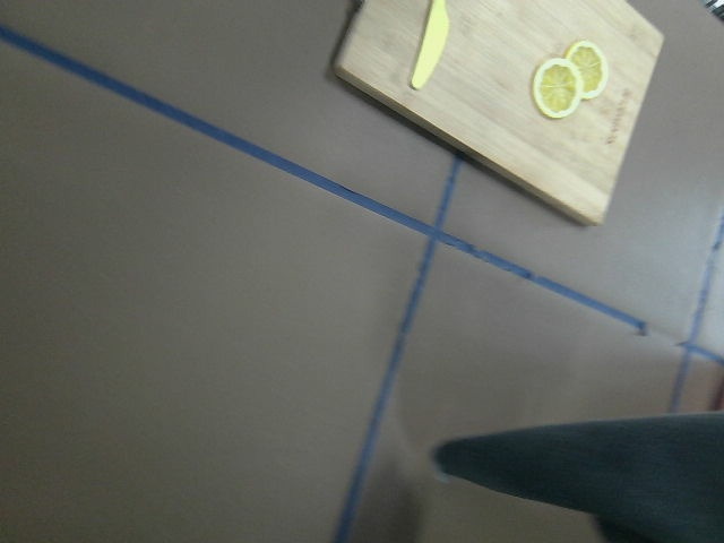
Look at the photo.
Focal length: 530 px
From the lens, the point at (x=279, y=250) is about 46cm away.
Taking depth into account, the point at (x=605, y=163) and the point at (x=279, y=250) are 37cm apart.
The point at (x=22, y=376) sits 39cm from the camera.
